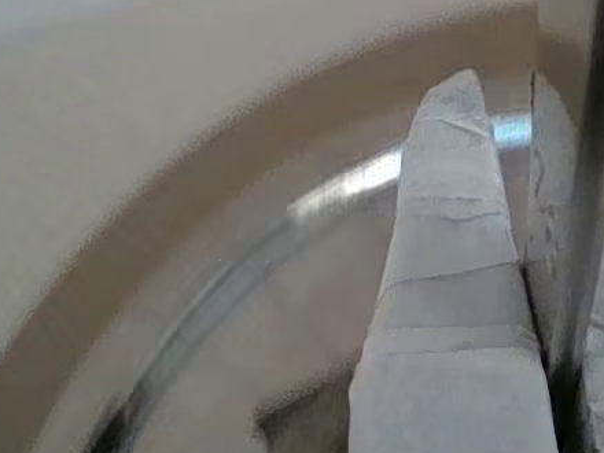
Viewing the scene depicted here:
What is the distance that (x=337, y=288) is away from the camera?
222 millimetres

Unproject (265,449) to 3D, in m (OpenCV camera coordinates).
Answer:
(-0.007, 0.050, 0.208)

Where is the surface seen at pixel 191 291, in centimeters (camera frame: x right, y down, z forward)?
(-2.6, 1.5, 22.5)

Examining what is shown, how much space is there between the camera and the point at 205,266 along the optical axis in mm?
227

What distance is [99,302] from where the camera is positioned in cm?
23.8

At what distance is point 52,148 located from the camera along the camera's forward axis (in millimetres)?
269

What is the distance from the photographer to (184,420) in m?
0.217

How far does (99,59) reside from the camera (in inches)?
11.02

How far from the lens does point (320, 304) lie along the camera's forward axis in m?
0.221

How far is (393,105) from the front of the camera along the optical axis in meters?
0.235

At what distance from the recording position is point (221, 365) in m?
0.221

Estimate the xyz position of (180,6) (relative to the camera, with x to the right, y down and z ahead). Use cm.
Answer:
(-3.7, -6.9, 28.0)
